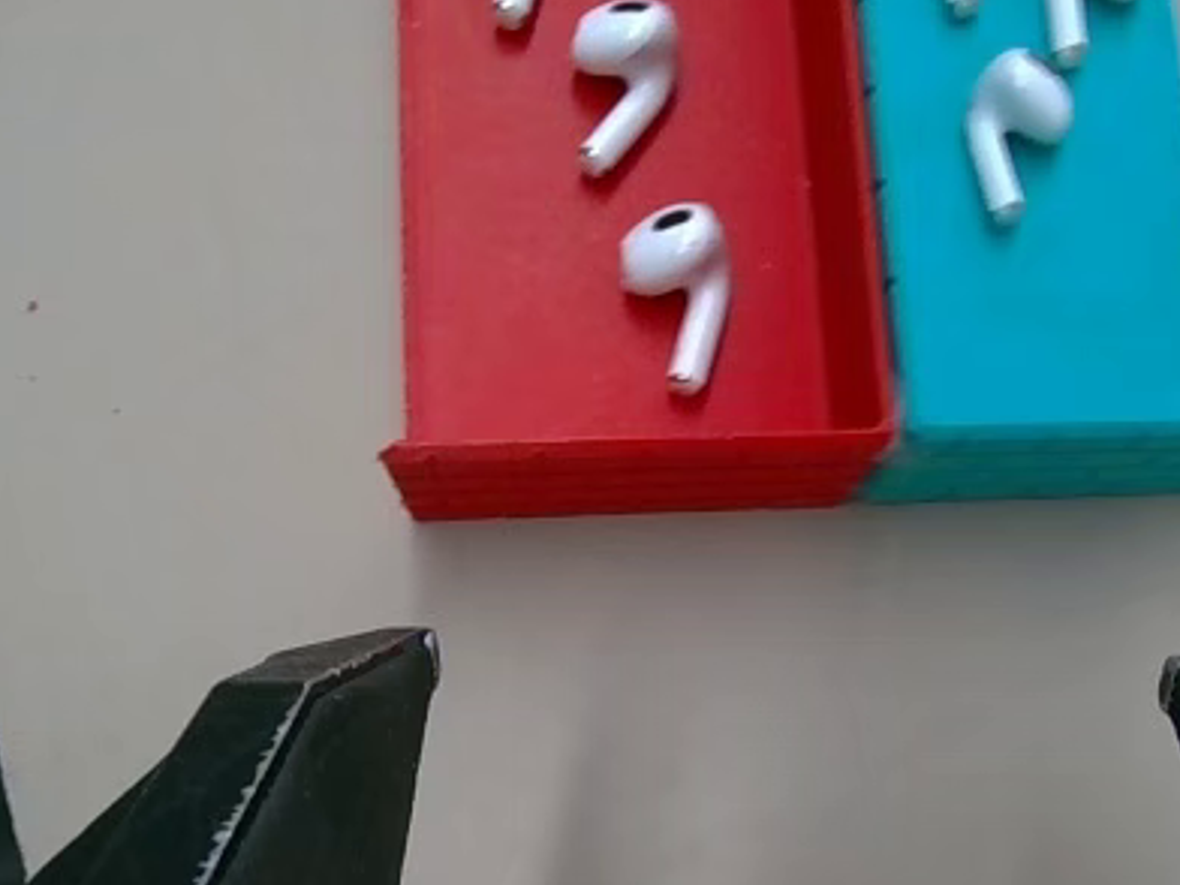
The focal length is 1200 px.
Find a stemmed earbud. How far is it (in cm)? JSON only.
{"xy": [672, 248], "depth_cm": 18.9}
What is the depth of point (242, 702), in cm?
7.2
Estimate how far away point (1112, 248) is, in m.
0.210
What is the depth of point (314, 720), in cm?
7.2
